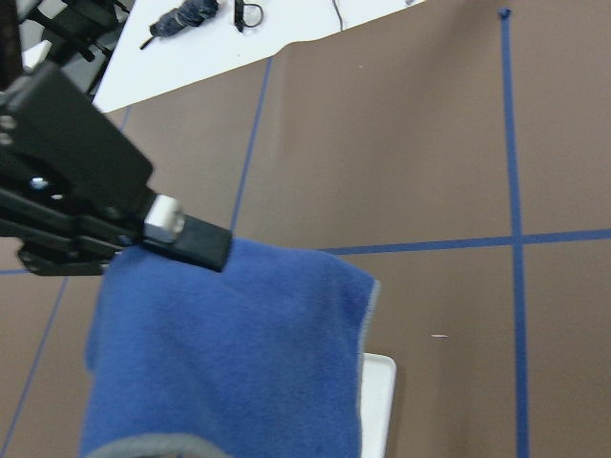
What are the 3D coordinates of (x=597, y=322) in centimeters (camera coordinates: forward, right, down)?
(40.2, 26.5, 8.6)

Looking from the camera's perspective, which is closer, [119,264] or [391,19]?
[119,264]

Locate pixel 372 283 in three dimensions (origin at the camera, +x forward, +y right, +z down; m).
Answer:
(0.235, 0.035, 0.030)

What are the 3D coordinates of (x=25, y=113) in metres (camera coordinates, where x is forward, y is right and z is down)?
(0.152, -0.097, -0.040)

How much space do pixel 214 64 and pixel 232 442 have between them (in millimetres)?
1105

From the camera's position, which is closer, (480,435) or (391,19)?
(480,435)

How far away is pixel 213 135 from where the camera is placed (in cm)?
81.7

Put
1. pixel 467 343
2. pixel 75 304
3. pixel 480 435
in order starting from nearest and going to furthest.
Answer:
pixel 480 435 < pixel 467 343 < pixel 75 304

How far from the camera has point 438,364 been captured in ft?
1.499

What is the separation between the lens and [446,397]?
44.1 cm

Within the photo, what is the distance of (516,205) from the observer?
482 millimetres

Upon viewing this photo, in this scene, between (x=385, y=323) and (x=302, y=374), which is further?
(x=385, y=323)

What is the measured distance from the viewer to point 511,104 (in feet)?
1.749

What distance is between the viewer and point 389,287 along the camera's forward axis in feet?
1.704

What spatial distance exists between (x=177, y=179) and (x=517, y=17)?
0.600m

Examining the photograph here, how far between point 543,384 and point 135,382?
0.385m

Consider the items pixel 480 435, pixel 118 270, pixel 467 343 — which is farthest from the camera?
pixel 467 343

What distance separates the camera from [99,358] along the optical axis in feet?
0.542

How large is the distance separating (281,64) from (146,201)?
0.669 m

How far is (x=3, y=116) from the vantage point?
0.152 meters

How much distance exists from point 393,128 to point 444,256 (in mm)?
205

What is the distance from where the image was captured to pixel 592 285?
0.415 meters

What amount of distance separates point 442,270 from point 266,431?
0.363 metres
